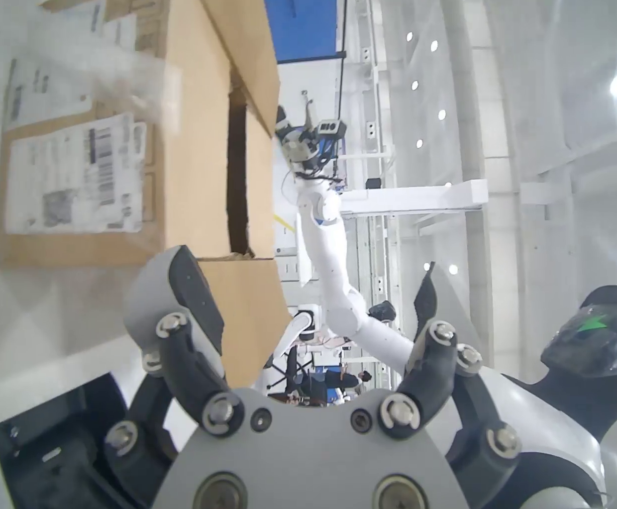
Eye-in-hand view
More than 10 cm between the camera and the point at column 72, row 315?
yes

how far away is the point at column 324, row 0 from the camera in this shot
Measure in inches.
78.2 in

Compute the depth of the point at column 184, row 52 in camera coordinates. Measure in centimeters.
17.5 cm

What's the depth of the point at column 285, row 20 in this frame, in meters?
2.182 m

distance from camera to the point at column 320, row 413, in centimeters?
5.7 cm

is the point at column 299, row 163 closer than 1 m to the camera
yes

